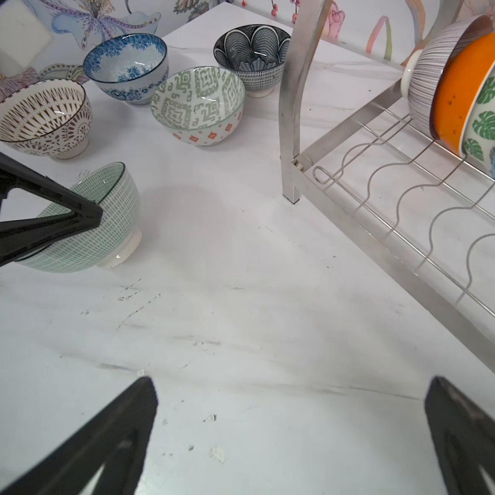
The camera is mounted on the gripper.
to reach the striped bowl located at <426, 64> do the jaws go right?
yes

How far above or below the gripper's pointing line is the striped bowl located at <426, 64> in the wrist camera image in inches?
up 4.2 inches

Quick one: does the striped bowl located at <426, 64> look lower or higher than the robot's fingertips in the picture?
higher

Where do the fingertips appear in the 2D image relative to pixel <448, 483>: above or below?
above

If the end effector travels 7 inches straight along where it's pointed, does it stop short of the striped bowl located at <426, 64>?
yes

